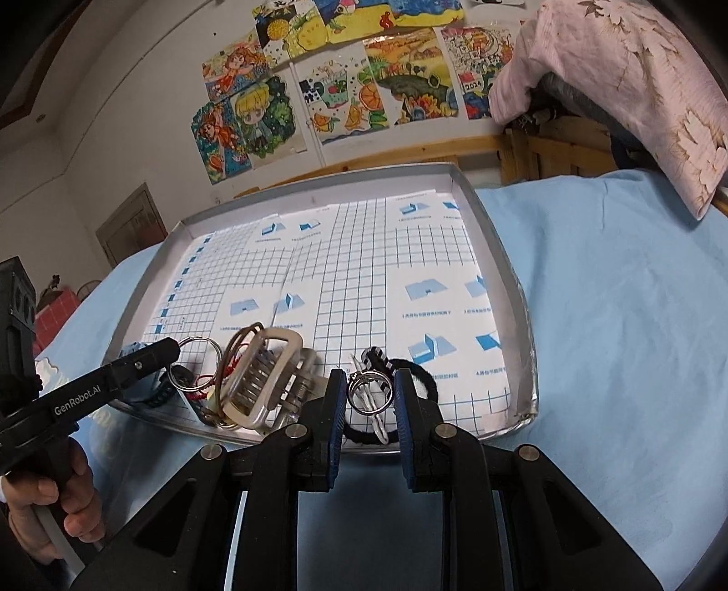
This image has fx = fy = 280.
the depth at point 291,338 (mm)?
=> 153
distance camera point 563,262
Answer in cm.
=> 16.4
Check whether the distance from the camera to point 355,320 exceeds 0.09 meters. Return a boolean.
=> True
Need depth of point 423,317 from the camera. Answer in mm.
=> 178
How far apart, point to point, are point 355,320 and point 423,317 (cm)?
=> 4.5
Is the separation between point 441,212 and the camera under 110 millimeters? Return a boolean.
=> False
